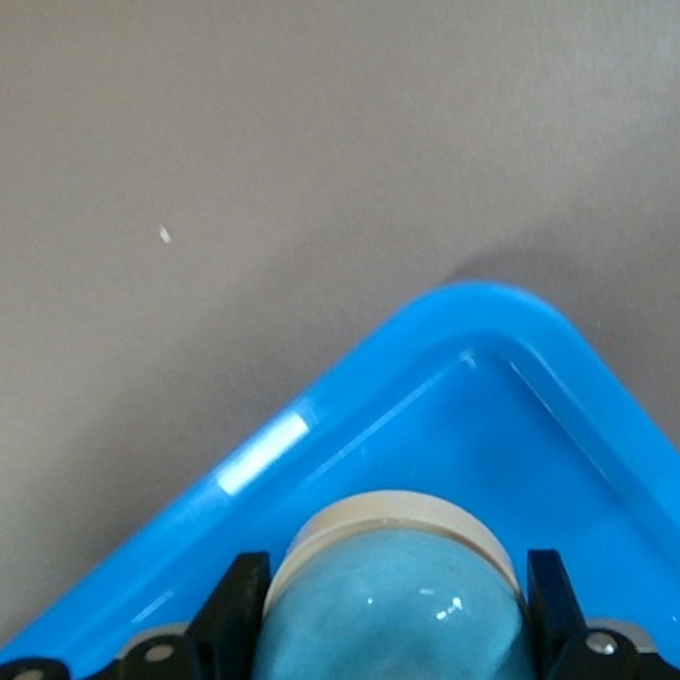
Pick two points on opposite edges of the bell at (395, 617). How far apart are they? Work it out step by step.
Actual size ≈ 5.1 cm
Opposite edges: (265, 617), (524, 617)
Size in pixels = 524 − 265 = 259 px
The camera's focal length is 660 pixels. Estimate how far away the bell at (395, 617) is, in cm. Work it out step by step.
Distance from the camera = focal length × actual size / size in pixels = 660 × 5.1 / 259 = 13.0 cm
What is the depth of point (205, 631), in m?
0.120
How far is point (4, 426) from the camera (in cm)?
24.4
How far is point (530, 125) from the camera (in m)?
0.213
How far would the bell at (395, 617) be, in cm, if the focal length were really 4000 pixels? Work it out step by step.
Distance from the camera = focal length × actual size / size in pixels = 4000 × 5.1 / 259 = 78.8 cm
